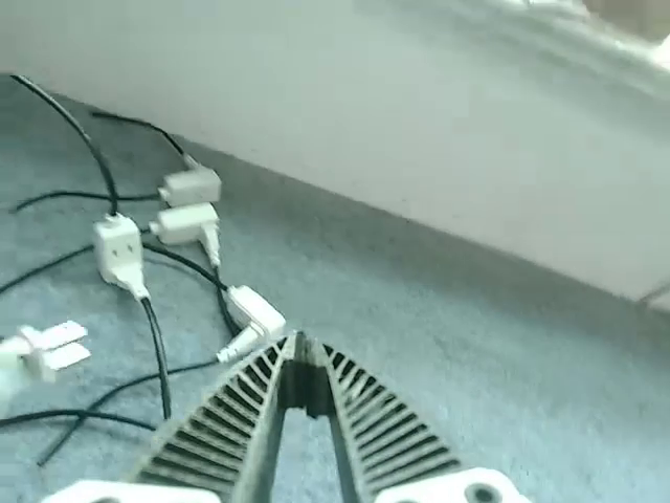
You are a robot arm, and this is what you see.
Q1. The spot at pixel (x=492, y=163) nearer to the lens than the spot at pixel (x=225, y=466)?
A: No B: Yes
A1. A

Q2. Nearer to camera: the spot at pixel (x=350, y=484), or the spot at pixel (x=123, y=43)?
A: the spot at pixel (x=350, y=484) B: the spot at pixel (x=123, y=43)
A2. A

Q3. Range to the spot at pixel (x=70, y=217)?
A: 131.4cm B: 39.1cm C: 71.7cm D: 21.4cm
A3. B

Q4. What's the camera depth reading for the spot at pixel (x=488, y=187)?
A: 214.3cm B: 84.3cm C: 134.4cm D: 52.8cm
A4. D

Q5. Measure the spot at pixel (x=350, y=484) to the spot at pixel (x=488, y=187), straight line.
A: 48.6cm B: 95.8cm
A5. A

